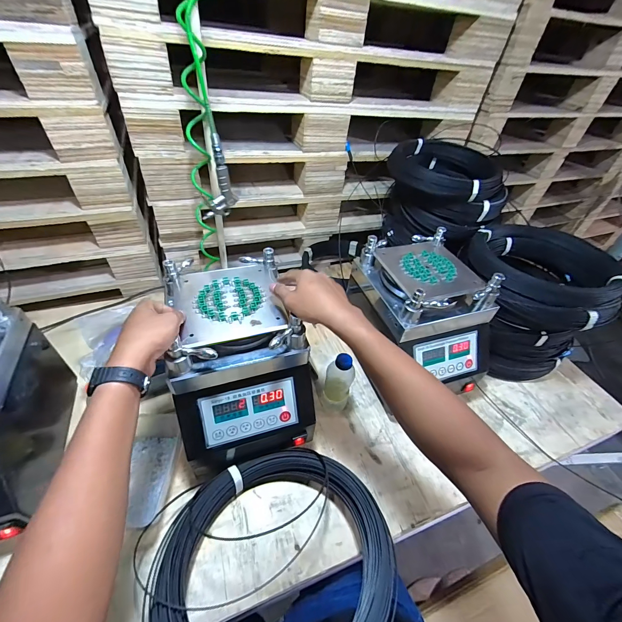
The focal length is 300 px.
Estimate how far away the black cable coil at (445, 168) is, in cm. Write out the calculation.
Opposite edges: (387, 170), (502, 175)
Real size ≈ 32.3 cm
Size in the image = √((502 - 387)² + (175 - 170)²) = 115 px
Depth = focal length × real size / size in the image = 300 × 32.3 / 115 = 84.3 cm
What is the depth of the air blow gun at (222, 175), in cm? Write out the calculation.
Opposite edges: (217, 133), (208, 219)
Real size ≈ 19.6 cm
Size in the image = √((217 - 208)² + (219 - 133)²) = 86 px
Depth = focal length × real size / size in the image = 300 × 19.6 / 86 = 68.4 cm
